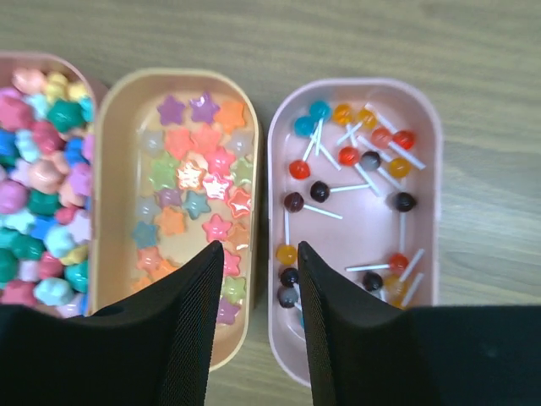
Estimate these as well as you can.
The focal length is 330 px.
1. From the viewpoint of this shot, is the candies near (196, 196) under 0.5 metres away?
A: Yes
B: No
A: Yes
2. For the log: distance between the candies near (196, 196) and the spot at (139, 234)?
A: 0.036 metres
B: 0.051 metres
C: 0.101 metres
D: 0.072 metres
B: 0.051 metres
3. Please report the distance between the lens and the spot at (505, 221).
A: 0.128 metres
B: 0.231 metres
B: 0.231 metres
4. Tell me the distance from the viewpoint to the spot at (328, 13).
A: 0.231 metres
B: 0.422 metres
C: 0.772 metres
A: 0.231 metres
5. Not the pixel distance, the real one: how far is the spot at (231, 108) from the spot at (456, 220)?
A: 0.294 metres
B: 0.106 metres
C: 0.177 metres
C: 0.177 metres
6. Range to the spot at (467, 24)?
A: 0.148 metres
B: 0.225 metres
B: 0.225 metres
